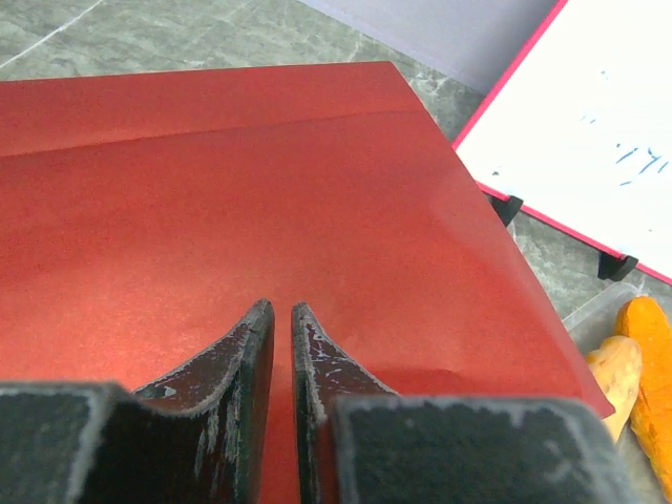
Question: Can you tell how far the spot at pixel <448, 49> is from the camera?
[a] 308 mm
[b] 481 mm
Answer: b

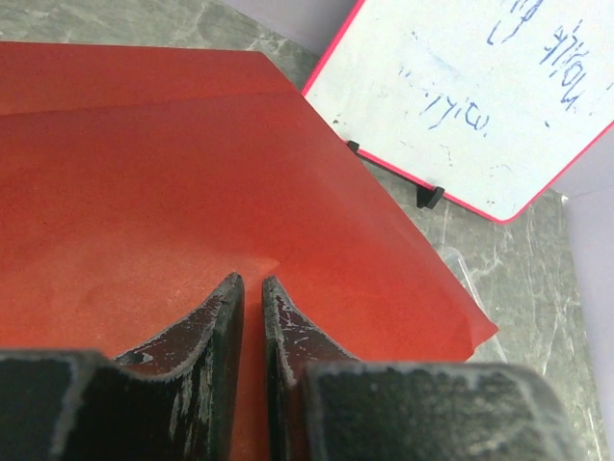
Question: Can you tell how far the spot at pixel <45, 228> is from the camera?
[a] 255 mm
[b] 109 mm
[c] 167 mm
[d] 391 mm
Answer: c

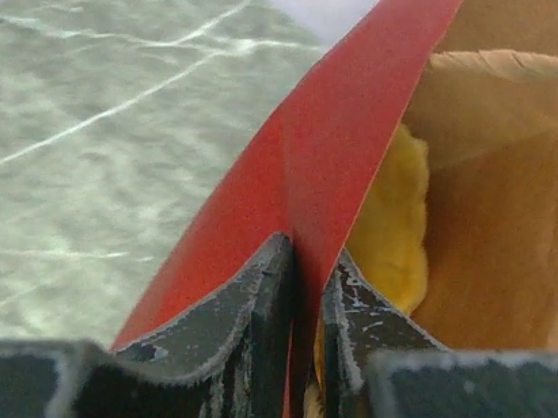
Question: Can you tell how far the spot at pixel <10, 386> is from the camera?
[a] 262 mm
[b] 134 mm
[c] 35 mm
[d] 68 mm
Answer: c

